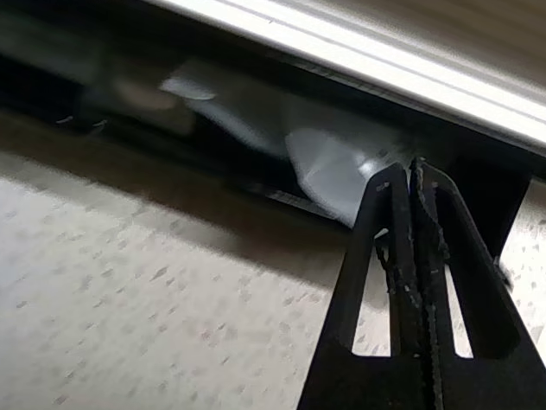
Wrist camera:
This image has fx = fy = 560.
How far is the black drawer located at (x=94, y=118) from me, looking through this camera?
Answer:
approximately 20.5cm
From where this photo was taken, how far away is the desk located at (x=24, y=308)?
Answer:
approximately 22.8cm
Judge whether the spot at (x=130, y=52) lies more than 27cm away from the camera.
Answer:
no
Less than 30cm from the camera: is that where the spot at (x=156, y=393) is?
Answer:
yes
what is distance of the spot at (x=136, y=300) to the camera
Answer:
approximately 22.3cm
